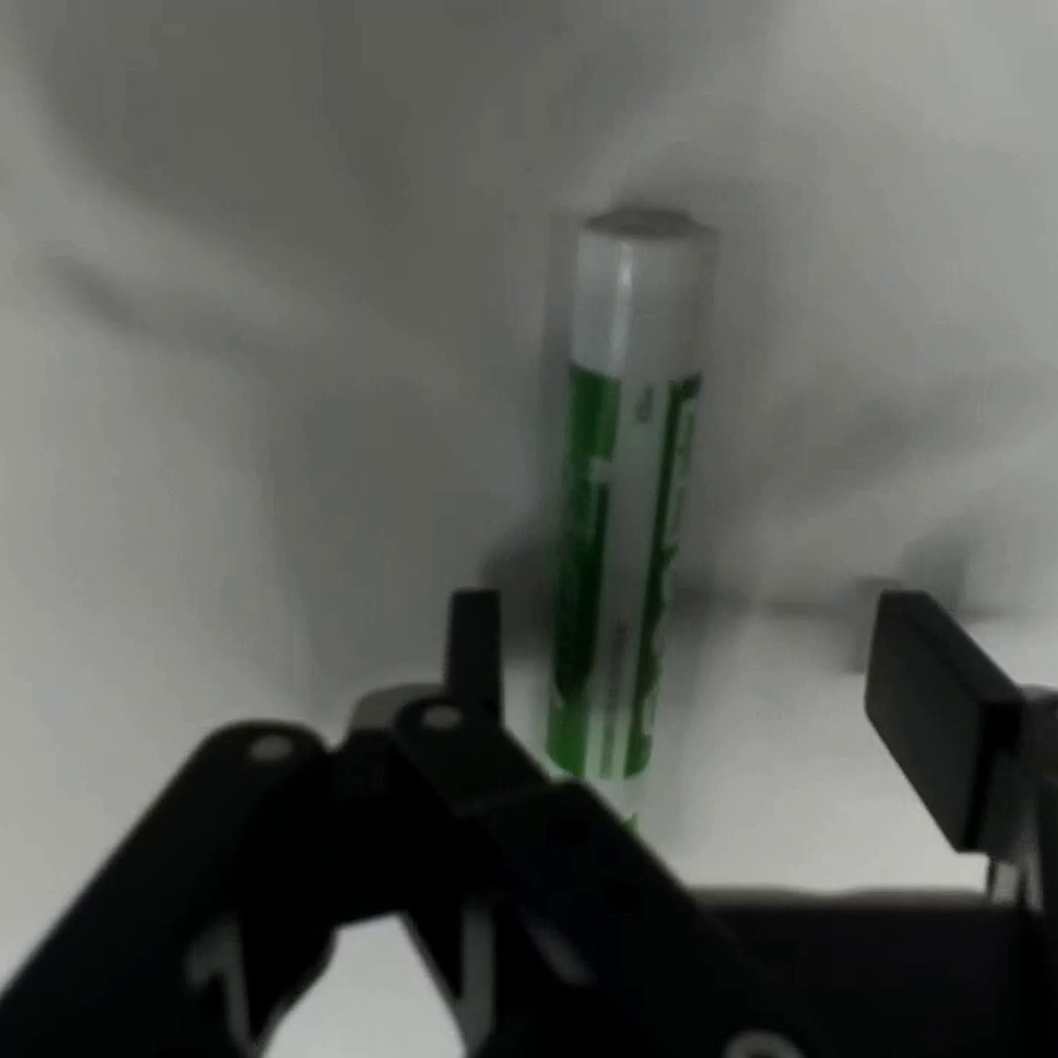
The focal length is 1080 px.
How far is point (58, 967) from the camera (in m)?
0.086
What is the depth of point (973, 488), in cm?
16.2
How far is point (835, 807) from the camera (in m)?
0.187
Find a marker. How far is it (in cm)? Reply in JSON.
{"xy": [645, 247], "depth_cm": 13.3}
